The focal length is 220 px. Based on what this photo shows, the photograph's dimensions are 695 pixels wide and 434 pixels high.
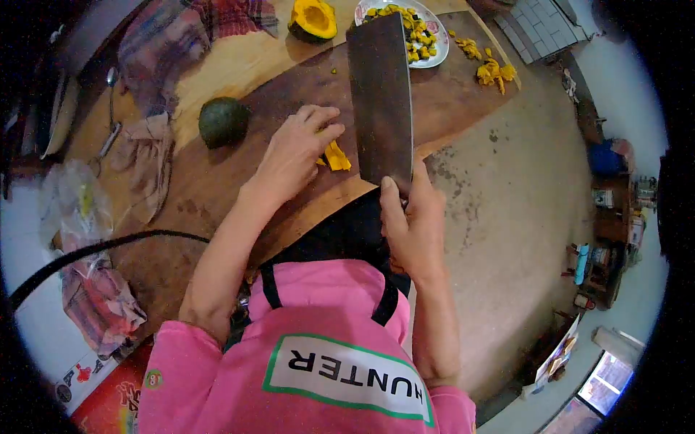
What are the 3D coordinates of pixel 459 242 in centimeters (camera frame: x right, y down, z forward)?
(67.4, 19.0, 106.8)

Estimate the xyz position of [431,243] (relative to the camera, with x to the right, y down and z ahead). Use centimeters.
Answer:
(9.5, 3.6, 20.4)

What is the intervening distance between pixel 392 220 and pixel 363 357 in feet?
0.518

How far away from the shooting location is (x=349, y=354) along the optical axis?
206mm

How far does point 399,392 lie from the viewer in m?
0.171

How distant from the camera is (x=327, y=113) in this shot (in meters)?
0.280

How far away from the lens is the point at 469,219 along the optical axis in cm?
105.4

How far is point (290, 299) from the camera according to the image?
1.102 feet

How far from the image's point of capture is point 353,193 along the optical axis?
38.1cm

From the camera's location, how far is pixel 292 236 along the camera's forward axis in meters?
0.379

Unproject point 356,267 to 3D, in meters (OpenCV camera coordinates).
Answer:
(0.037, 0.106, 0.384)

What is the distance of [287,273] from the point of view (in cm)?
36.7

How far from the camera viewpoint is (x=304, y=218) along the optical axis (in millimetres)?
377
